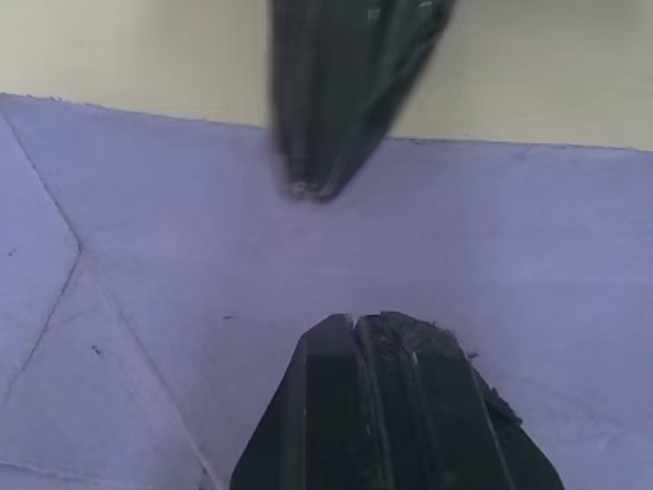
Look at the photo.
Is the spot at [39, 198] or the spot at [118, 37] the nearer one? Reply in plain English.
The spot at [39, 198], I think.
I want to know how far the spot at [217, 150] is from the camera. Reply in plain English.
Approximately 115 millimeters.
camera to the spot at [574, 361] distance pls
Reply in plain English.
95 millimeters, roughly.
